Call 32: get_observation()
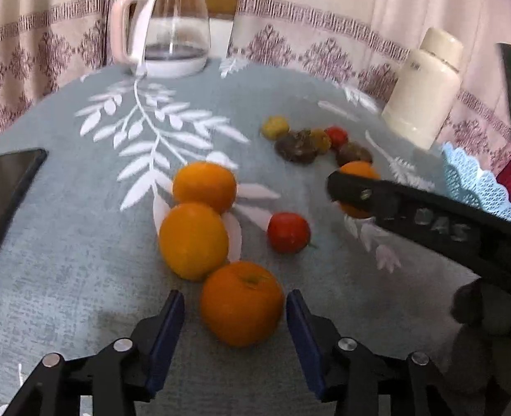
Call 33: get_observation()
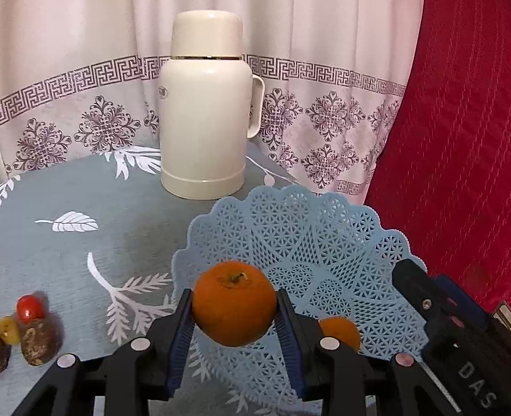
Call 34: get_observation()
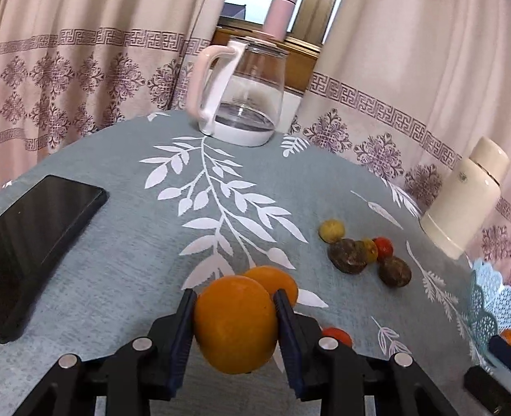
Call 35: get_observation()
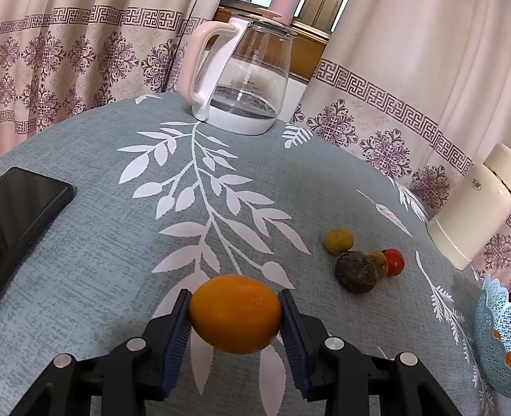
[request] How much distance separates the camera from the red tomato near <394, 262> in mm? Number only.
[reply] 236
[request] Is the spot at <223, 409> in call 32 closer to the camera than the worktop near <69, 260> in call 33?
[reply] yes
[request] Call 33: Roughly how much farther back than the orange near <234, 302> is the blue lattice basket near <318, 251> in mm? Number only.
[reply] 164
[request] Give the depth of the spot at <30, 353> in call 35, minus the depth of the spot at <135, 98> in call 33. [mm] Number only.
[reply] -359
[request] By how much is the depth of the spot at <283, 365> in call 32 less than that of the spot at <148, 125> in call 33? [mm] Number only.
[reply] 368
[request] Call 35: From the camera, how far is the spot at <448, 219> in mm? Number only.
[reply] 375
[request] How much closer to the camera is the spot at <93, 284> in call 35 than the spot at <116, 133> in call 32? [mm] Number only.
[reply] 101
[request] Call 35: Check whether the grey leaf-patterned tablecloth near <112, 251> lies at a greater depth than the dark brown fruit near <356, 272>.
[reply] no
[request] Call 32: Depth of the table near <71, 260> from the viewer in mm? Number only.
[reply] 117
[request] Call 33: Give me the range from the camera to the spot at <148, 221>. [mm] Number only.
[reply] 284
